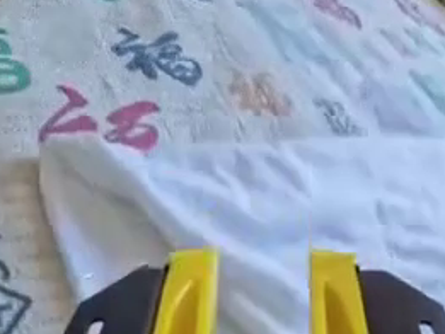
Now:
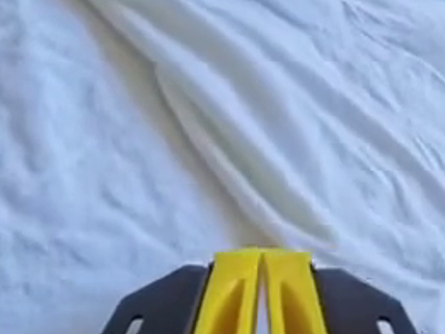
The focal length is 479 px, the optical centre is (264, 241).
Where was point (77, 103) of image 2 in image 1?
out of view
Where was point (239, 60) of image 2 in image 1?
out of view
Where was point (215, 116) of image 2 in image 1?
out of view
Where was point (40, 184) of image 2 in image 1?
out of view
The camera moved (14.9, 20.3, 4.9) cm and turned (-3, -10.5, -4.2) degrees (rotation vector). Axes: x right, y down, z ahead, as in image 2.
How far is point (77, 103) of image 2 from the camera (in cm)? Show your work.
Same point in image 1: out of view, so can't triangulate
Depth by eye ≈ 21.9 cm
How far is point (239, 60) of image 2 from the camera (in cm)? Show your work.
Same point in image 1: out of view, so can't triangulate
Depth by eye ≈ 27.5 cm
